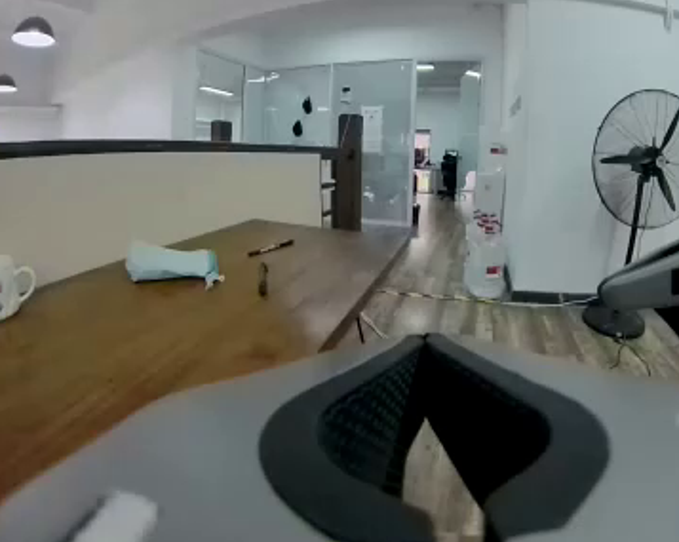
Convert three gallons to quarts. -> Three gallons is 12 quarts.
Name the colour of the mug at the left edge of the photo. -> The mug is white.
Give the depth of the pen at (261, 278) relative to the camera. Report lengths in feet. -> That's 2.0 feet.
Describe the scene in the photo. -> An office-like room with white walls, glass partitions and a wood-look floor is seen from behind a gripper. A wooden table on the left holds a mug, a pouch and a couple of small slender items, while a large fan stands on the right. A doorway in the background leads to another room with a dark chair.
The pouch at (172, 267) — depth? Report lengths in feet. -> Around 1.9 feet.
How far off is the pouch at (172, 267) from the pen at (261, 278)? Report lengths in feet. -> My estimate is 0.6 feet.
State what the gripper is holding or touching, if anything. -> Nothing
